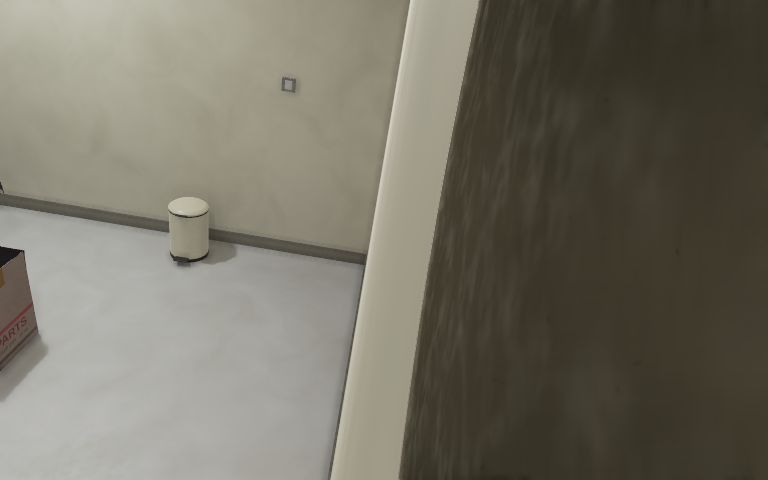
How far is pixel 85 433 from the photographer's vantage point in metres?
2.363

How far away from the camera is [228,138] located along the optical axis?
3530 mm

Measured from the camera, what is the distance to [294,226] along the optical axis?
381.5 cm

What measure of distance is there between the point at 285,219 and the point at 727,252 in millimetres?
3723

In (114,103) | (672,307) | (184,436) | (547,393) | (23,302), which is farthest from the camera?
(114,103)

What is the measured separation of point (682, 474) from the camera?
0.524 ft

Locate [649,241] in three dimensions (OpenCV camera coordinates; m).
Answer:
(0.098, 0.001, 0.201)

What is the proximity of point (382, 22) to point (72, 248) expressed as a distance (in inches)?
96.20

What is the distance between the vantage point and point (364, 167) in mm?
3573

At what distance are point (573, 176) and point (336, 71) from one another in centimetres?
317.7

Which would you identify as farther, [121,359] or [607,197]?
[121,359]

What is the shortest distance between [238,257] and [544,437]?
3646 millimetres

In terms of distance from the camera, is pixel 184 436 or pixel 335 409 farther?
pixel 335 409

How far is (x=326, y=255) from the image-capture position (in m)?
3.900

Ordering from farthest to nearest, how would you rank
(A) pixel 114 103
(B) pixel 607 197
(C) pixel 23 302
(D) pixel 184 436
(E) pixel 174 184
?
(E) pixel 174 184 > (A) pixel 114 103 > (C) pixel 23 302 > (D) pixel 184 436 > (B) pixel 607 197

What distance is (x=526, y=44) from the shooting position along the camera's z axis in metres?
0.453

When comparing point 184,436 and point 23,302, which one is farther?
point 23,302

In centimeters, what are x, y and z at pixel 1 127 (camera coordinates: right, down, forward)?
(-252.7, -74.3, 358.3)

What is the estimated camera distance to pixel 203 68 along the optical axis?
10.902 ft

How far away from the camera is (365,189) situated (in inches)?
143.62

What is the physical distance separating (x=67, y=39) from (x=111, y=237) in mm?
1274

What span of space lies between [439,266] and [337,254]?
124.41 inches

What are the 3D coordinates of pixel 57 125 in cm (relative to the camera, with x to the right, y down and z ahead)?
(-213.9, -75.0, 355.4)
